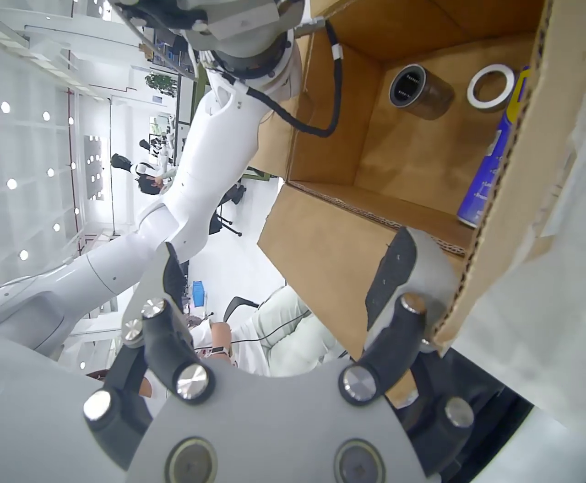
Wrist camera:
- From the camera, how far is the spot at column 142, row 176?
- 251.5 centimetres.
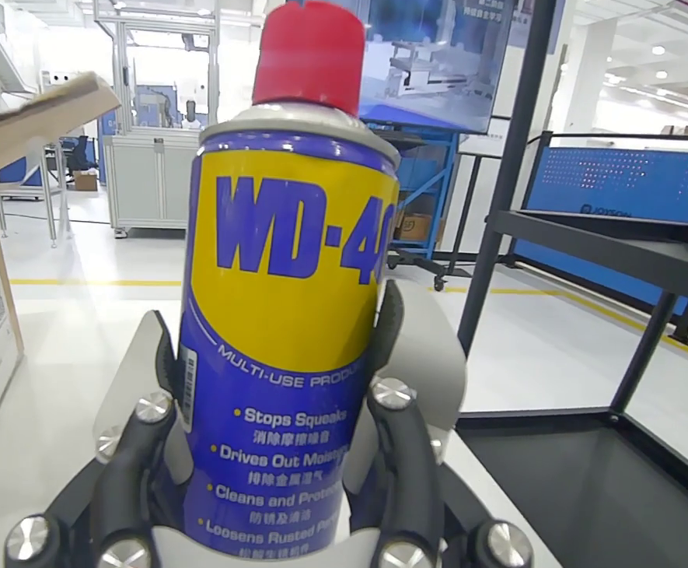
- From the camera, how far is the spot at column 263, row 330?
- 8.7 centimetres.
